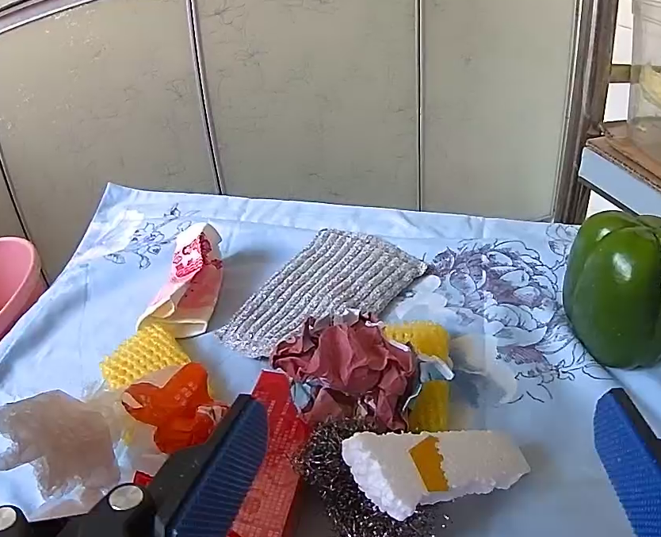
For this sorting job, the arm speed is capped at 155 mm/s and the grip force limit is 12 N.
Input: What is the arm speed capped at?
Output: 155 mm/s
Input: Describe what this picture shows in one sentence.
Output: A gripper reaches over a light blue floral cloth scattered with crumpled paper, plastic, foam and scouring pads, with a green pepper off to the right.
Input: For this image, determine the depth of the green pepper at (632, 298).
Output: 8.5 inches
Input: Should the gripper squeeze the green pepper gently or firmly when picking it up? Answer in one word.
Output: Gently
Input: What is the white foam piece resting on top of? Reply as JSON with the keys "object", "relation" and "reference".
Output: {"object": "white foam piece", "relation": "on", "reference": "dark metal scouring pad"}
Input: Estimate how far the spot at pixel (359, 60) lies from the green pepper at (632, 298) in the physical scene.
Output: 28.1 inches
